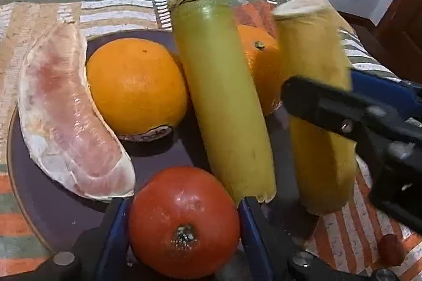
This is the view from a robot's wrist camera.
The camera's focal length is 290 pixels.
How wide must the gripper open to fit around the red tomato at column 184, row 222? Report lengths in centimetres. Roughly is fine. Best guess: 4 centimetres.
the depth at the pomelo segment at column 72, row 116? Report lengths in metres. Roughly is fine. I'd estimate 0.13 metres.
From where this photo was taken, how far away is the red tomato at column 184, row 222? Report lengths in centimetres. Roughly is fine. It's 10 centimetres away.
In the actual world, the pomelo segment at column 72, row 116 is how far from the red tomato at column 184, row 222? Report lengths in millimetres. I'd say 76 millimetres.
